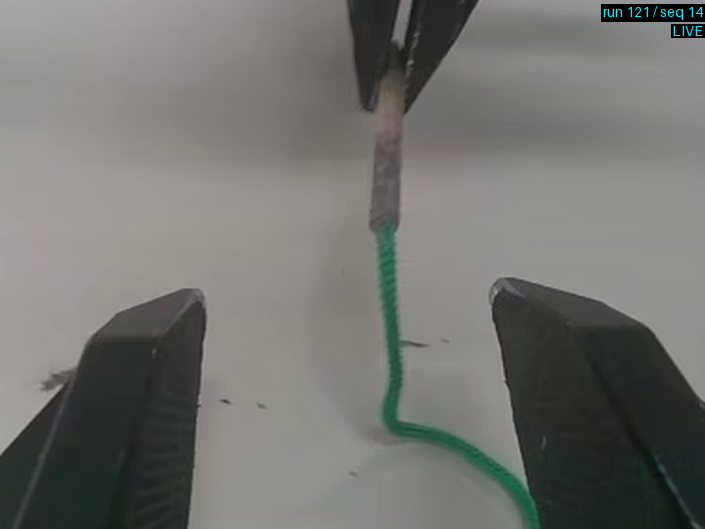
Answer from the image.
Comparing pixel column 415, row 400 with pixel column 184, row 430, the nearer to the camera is pixel column 184, row 430.
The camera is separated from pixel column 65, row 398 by 7 cm.
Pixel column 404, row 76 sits 13 cm from the camera.
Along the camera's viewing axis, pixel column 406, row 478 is 12 cm out.
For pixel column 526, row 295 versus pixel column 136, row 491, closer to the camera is pixel column 136, row 491.
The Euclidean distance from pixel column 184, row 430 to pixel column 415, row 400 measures 5 cm.
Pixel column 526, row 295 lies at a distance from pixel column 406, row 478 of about 4 cm.
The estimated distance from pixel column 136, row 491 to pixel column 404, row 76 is 9 cm.
